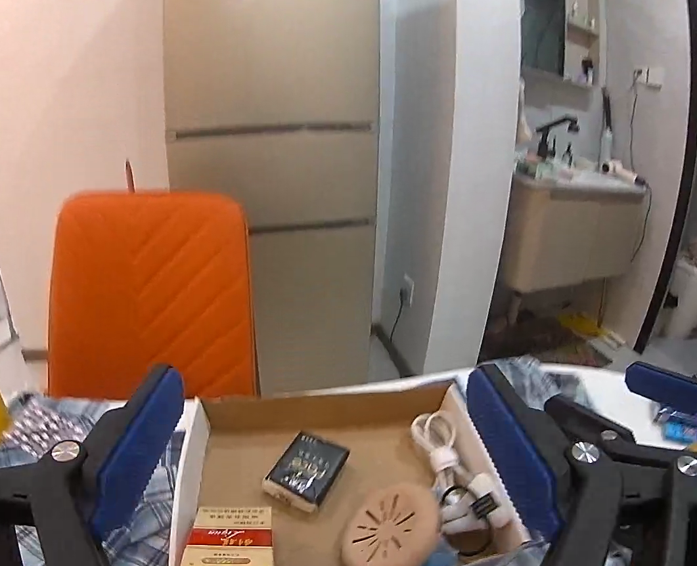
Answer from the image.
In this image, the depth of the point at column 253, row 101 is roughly 84.2 centimeters.
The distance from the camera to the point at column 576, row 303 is 211.2 centimeters.
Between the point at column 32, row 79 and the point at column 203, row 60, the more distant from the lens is the point at column 32, row 79.
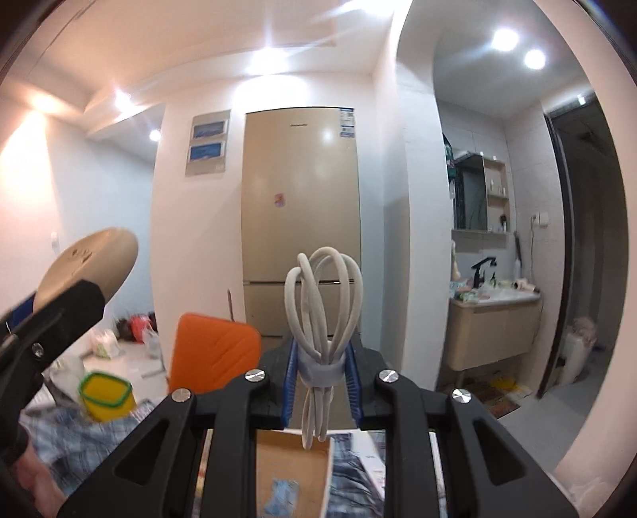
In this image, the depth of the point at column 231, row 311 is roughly 135.9 centimeters.
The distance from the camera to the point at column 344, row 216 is 103.6 centimeters.
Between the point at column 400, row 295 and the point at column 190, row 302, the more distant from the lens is the point at column 190, row 302.
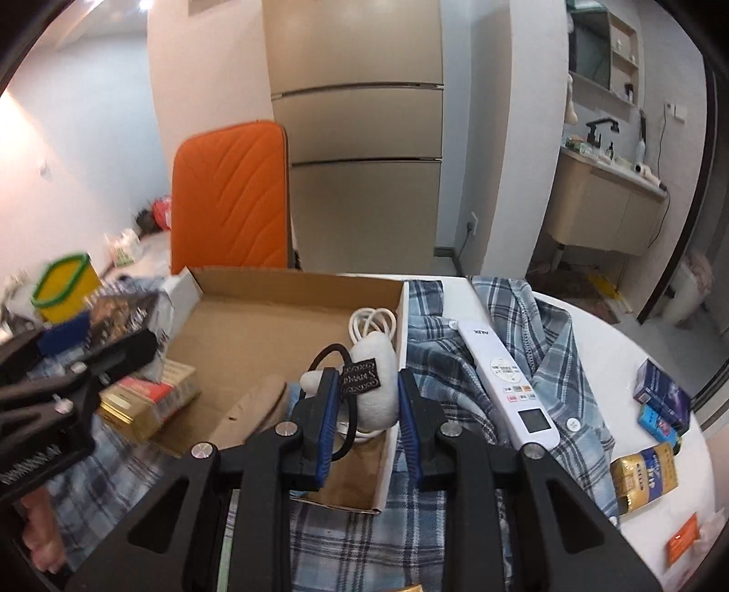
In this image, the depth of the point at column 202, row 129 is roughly 111.0 centimeters.
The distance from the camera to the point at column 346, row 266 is 109.8 centimeters.
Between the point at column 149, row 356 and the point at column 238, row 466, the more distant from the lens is the point at column 149, row 356.
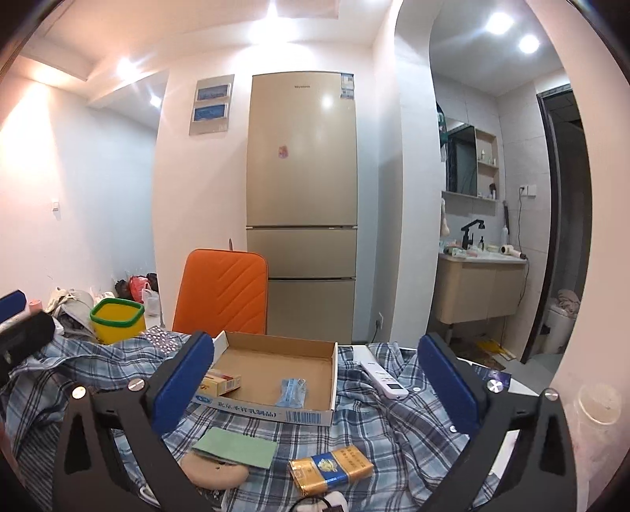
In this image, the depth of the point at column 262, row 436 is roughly 27.1 centimeters.
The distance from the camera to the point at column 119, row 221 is 236.0 centimeters.
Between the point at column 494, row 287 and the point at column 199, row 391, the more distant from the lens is the point at column 494, row 287.
